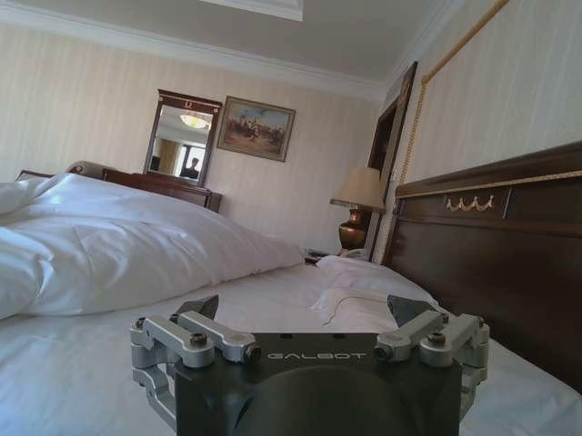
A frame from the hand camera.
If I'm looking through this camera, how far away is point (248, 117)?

about 13.3 feet

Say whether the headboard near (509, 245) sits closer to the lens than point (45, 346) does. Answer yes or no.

no

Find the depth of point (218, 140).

about 13.3 feet

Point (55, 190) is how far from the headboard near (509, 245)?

about 4.1 feet

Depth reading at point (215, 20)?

about 11.1 feet

